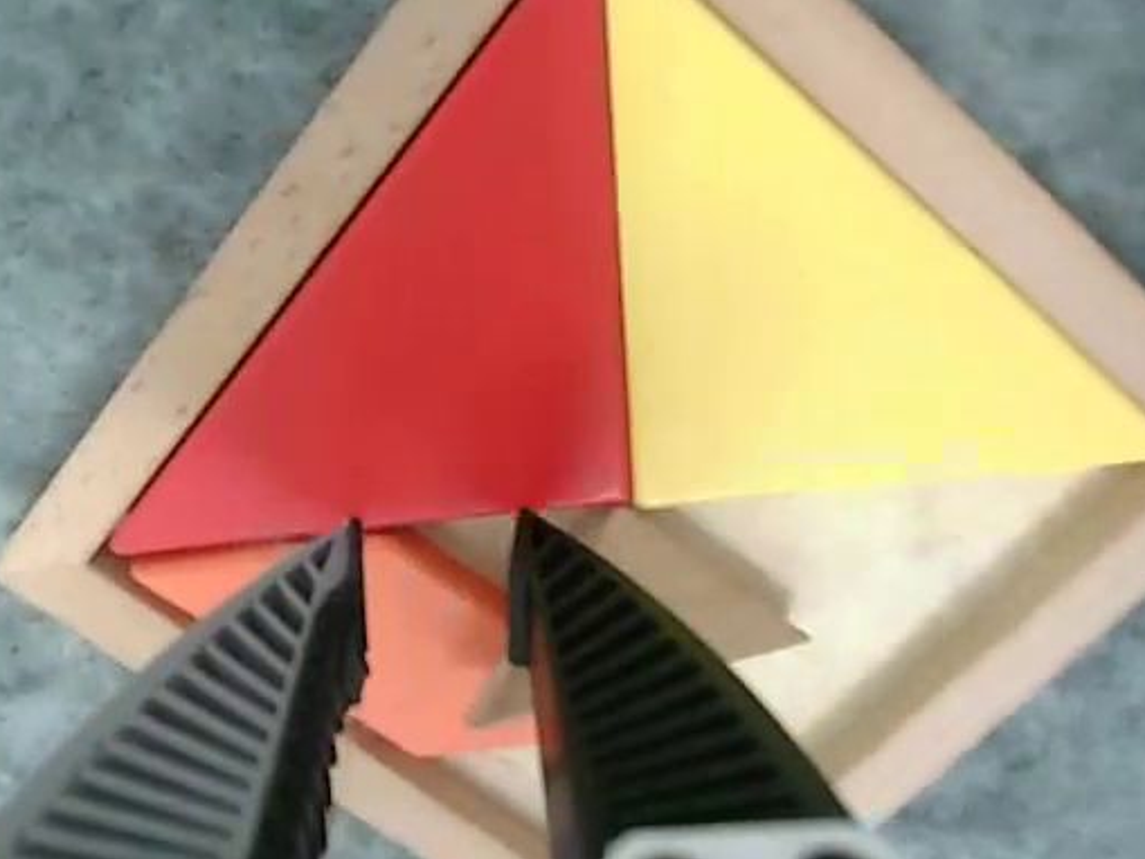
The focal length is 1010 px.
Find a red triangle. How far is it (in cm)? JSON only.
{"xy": [437, 381], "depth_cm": 12.5}
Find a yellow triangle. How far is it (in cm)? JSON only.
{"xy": [822, 342], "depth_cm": 12.3}
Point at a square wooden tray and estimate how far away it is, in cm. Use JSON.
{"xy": [941, 601], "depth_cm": 14.0}
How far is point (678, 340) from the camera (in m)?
0.123
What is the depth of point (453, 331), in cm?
12.3
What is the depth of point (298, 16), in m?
0.121
